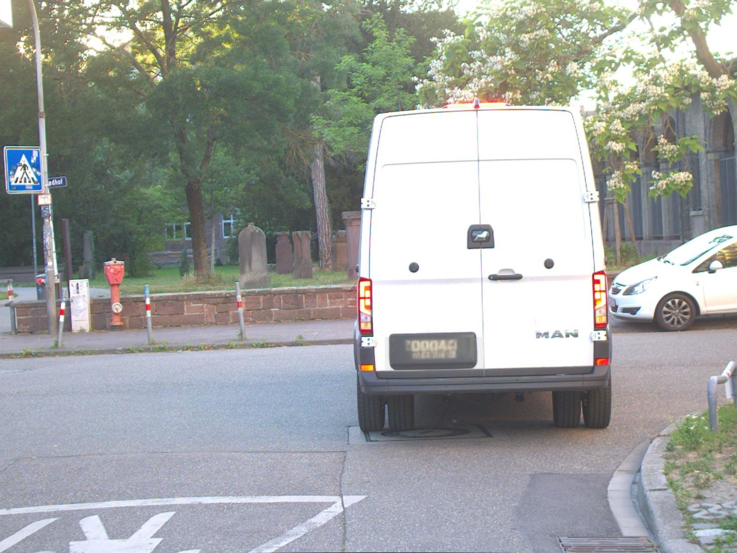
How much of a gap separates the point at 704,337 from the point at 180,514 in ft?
49.5

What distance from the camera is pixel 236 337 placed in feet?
87.7

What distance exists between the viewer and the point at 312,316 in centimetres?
2847

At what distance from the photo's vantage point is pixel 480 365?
11.8 meters

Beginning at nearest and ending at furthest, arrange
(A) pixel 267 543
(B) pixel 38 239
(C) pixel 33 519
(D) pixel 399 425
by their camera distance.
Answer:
(A) pixel 267 543 < (C) pixel 33 519 < (D) pixel 399 425 < (B) pixel 38 239

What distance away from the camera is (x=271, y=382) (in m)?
18.4

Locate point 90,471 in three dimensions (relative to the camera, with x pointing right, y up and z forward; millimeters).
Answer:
(-2022, -1406, 11484)

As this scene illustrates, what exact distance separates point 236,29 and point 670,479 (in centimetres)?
4482

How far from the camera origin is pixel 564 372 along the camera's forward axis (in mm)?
11691

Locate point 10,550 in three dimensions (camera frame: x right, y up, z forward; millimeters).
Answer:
(-1927, -1464, 8506)

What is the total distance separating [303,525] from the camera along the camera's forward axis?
30.1 feet

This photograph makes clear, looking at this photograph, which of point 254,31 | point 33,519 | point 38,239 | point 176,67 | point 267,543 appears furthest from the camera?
point 38,239

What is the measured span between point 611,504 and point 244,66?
40.6m

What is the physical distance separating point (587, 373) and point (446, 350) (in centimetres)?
105

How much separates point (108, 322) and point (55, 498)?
18456 millimetres

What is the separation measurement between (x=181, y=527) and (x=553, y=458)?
3.55 metres

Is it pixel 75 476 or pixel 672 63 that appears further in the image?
pixel 672 63

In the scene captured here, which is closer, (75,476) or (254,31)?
(75,476)

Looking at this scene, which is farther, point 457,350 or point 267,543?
point 457,350

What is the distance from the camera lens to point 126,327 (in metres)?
28.4

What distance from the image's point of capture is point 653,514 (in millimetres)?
9362

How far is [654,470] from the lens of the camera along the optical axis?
11.0 meters

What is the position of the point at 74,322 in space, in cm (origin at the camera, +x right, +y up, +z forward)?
(-532, -82, 2863)
